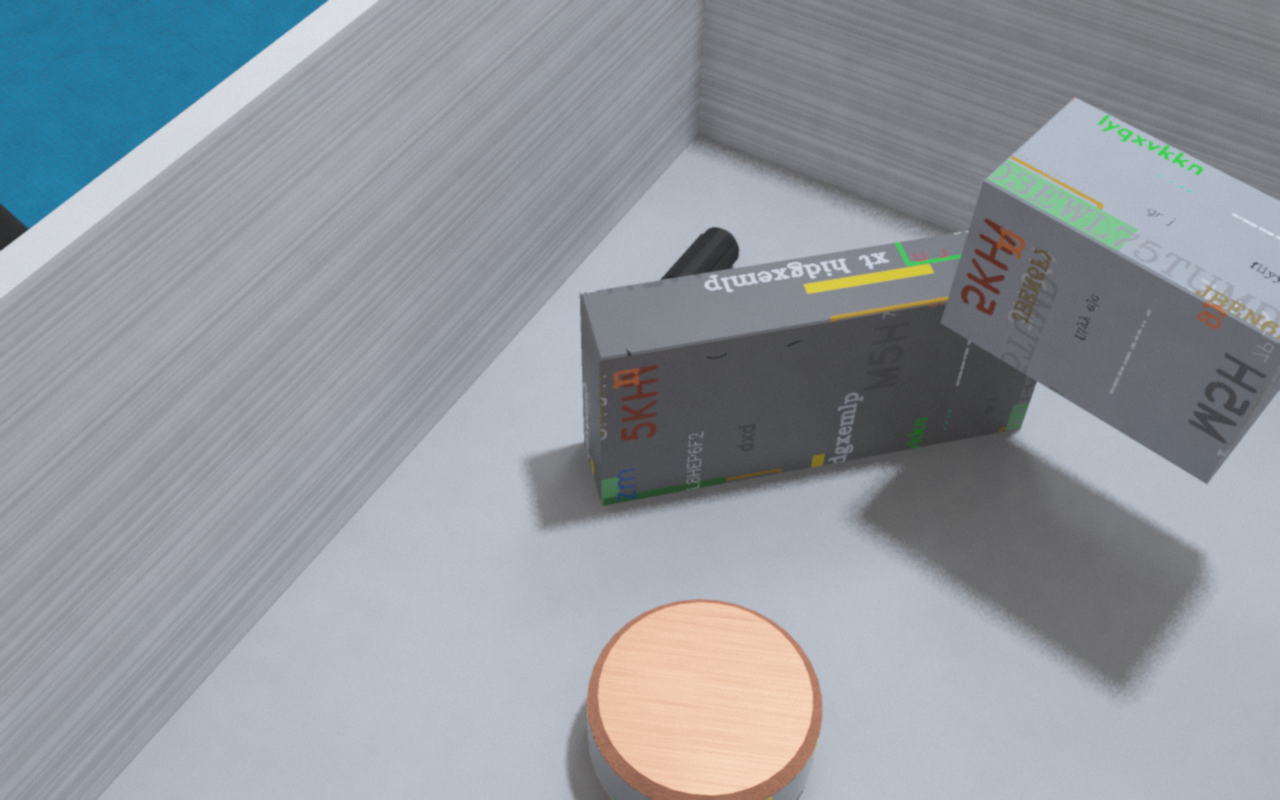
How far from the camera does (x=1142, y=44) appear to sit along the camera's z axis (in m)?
0.592

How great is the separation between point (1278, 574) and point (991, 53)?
25.8cm

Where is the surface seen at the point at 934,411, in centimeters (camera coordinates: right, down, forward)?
(12.7, 0.5, 60.4)

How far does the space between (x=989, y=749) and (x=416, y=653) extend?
22.3cm

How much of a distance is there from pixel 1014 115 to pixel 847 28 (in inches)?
3.49

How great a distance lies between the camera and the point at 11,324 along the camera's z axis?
0.381 meters

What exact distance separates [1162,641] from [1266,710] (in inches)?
1.76

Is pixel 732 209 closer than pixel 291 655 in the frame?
No

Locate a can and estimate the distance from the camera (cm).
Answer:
[703, 707], 49.9 cm

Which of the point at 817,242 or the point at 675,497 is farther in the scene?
the point at 817,242

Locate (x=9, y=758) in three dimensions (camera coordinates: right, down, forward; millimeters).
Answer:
(-205, 117, 456)

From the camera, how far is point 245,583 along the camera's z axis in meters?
0.540

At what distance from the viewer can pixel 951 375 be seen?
587 mm

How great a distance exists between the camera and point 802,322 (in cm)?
54.2

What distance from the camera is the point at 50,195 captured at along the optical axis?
6.917 feet

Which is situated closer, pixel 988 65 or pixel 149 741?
pixel 149 741

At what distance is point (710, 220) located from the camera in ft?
2.356

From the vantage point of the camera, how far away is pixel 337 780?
51.7 centimetres
